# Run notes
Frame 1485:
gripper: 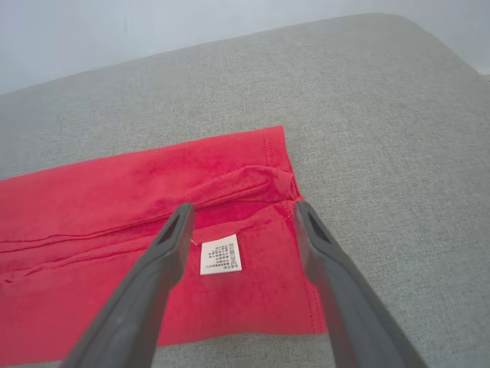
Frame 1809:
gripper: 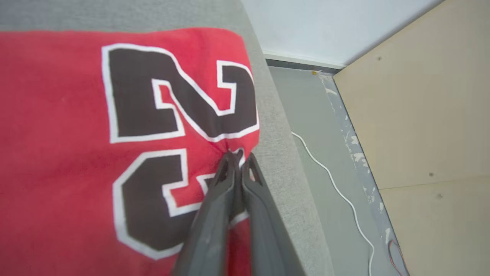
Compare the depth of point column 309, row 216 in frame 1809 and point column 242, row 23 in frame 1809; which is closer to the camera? point column 309, row 216 in frame 1809
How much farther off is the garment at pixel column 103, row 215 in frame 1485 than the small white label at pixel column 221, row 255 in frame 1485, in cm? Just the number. 4.2
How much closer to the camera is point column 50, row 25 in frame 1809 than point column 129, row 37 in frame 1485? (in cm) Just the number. 41.6
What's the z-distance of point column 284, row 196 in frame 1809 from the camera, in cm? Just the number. 16.9
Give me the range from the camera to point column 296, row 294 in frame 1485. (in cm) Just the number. 15.8
